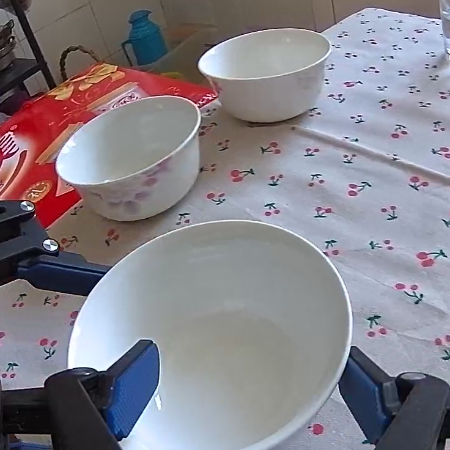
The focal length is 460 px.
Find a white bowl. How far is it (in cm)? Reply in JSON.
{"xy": [275, 85], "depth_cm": 32.4}
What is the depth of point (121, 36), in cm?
167.3
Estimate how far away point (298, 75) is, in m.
0.322
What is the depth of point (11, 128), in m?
0.563
